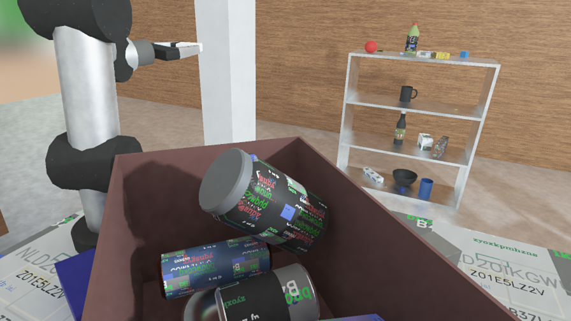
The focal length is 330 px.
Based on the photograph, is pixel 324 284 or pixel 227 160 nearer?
pixel 227 160

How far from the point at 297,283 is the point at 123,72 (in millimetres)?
604

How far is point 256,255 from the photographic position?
0.402 m

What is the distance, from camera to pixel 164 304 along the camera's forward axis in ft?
1.554

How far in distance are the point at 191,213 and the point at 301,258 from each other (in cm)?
20.3

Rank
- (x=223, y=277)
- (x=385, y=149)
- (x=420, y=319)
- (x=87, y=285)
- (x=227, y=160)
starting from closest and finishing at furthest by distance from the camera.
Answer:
(x=420, y=319)
(x=227, y=160)
(x=223, y=277)
(x=87, y=285)
(x=385, y=149)

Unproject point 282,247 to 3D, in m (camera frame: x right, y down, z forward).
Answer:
(-0.004, 0.106, 0.399)

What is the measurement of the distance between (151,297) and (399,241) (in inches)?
14.78

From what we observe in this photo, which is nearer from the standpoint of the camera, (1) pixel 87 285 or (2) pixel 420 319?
(2) pixel 420 319

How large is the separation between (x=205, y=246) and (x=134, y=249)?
0.406 feet

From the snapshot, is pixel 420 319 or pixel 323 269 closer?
pixel 420 319

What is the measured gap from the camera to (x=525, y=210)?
81.60 inches

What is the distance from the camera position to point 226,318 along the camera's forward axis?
13.60 inches

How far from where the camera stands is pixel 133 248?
447 mm

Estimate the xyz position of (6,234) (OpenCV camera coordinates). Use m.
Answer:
(-1.438, 0.383, 1.684)

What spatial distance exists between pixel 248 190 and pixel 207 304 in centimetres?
23.1

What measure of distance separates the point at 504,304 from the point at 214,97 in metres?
1.295

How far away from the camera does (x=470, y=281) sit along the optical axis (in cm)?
23.9

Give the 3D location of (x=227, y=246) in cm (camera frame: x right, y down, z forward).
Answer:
(-7.2, 10.6, 40.3)

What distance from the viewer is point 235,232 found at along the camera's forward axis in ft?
1.753

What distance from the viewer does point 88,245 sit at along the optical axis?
0.544 metres

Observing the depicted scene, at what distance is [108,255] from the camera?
0.281 metres

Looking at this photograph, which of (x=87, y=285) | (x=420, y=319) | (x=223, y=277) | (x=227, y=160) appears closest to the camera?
(x=420, y=319)
